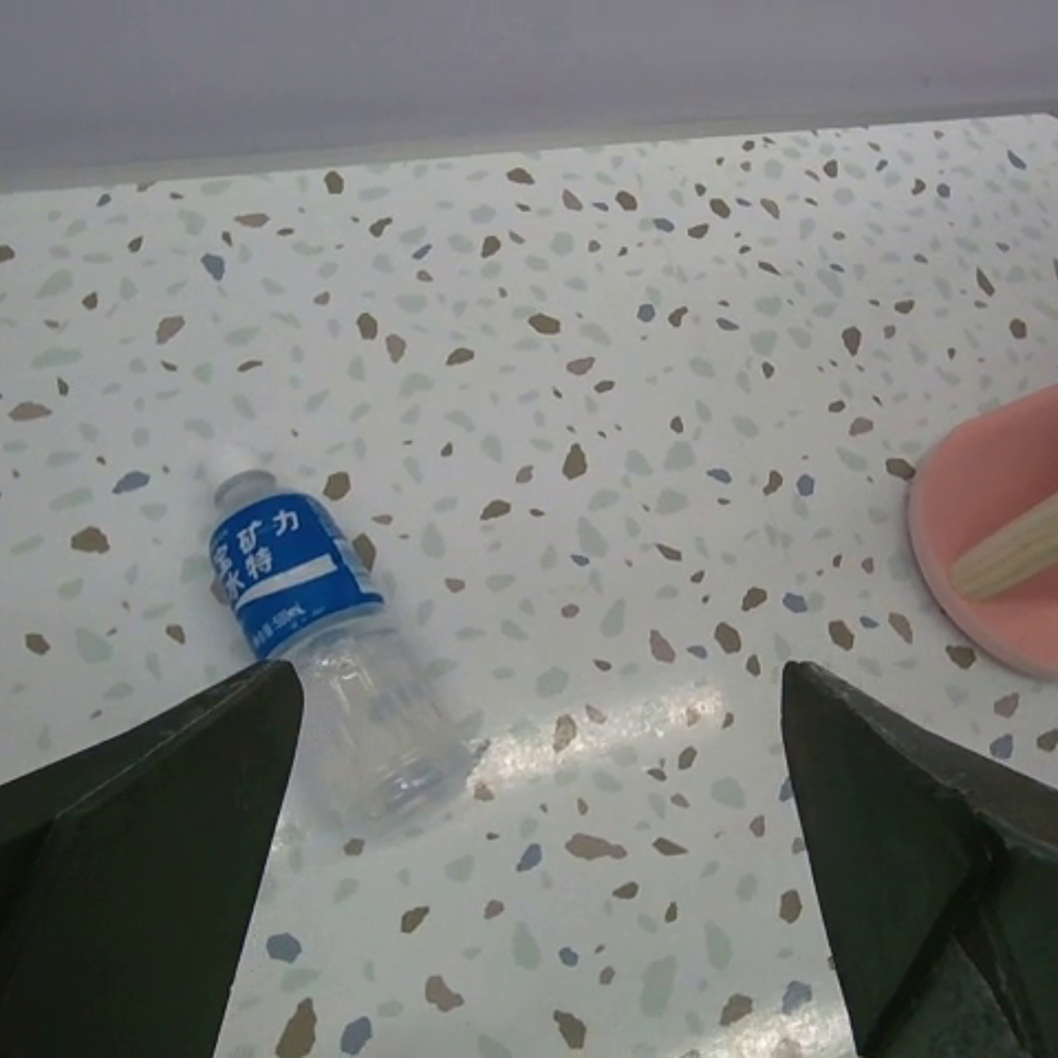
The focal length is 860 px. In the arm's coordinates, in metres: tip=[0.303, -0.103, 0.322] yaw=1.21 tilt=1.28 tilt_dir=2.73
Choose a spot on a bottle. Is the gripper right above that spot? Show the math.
Bottle: pixel (382, 754)
Where the gripper would land: (461, 848)
Offset right in the image: about -0.042 m
Offset up in the image: about 0.043 m
Image right, in the arm's axes = (cos(yaw), sin(yaw)) = (cos(1.21), sin(1.21)) = (0.353, 0.936)
Image up, in the arm's axes = (-sin(yaw), cos(yaw)) = (-0.936, 0.353)
Move = offset right * image right + offset up * image up = -0.042 * (0.353, 0.936) + 0.043 * (-0.936, 0.353) = (-0.055, -0.024) m
Target = tip + move = (0.303, -0.103) + (-0.055, -0.024) = (0.248, -0.127) m
Distance to move = sqrt((-0.055)^2 + (-0.024)^2) = 0.060 m
Lined up (within 0.02 m)? 0.060 >= 0.02, so no
